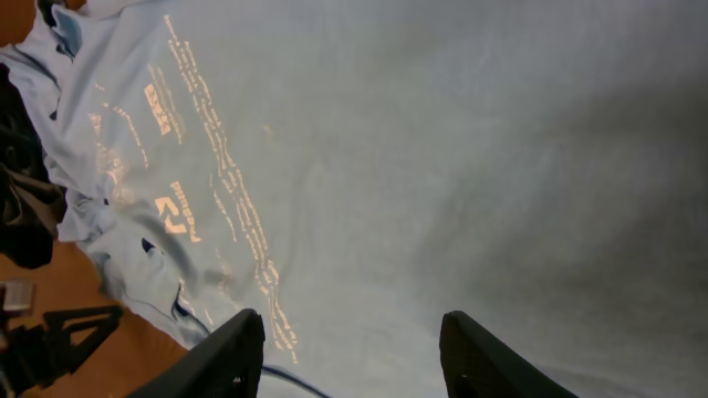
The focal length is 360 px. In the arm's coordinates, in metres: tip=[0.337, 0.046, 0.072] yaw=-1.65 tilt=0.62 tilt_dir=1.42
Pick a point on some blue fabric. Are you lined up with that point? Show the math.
Blue fabric: pixel (444, 166)
Going straight down, the gripper lands at: (460, 221)
Gap right in the image ~ -0.010 m
Gap up in the image ~ 0.023 m
Image right, in the arm's axes = (cos(yaw), sin(yaw)) = (cos(-1.65), sin(-1.65)) = (-0.079, -0.997)
Image up, in the arm's axes = (-sin(yaw), cos(yaw)) = (0.997, -0.079)
Move = gap right * image right + gap up * image up = -0.010 * (-0.079, -0.997) + 0.023 * (0.997, -0.079) = (0.024, 0.008) m
New position = tip + move = (0.337, 0.046) + (0.024, 0.008) = (0.361, 0.054) m
Length of the move = sqrt(0.024**2 + 0.008**2) = 0.025 m
Lined up (within 0.02 m)? 0.025 >= 0.02, so no
